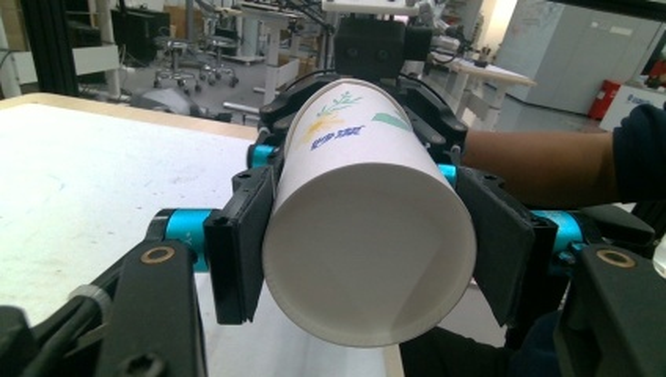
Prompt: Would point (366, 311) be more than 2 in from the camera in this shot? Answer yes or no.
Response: yes

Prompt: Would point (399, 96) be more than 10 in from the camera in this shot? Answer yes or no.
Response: no

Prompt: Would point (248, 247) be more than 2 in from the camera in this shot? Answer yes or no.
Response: yes

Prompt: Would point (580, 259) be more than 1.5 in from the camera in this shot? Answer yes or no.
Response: yes

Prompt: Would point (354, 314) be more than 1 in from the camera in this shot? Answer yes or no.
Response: yes

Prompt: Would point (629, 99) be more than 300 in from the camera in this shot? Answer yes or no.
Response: no

